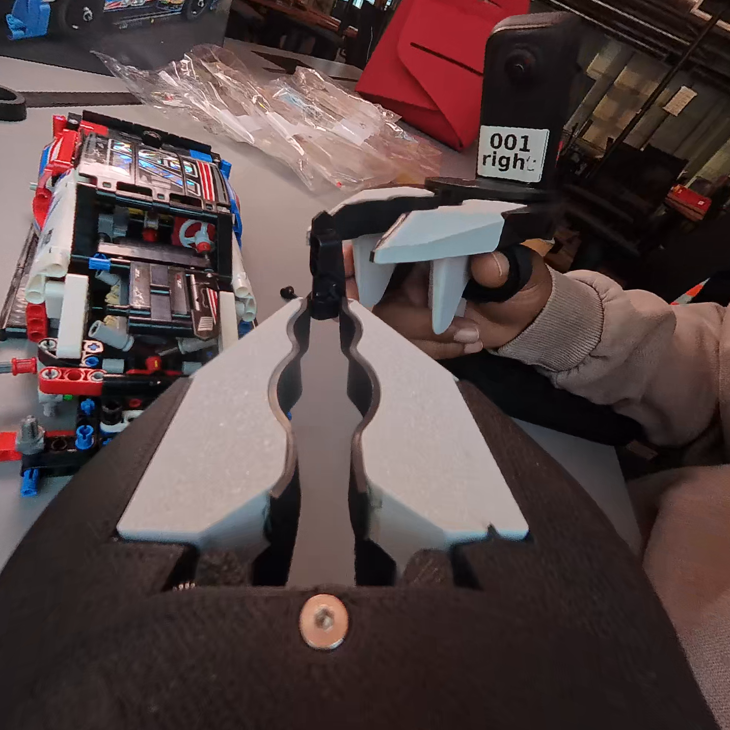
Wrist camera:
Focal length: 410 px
camera range to point (702, 187) - 5176 mm
farther from lens, point (675, 215) or point (92, 642) - point (675, 215)
estimated depth of point (62, 58) - 419 mm
point (548, 324) depth estimate - 298 mm
front-most of point (729, 120), point (85, 504) - point (85, 504)
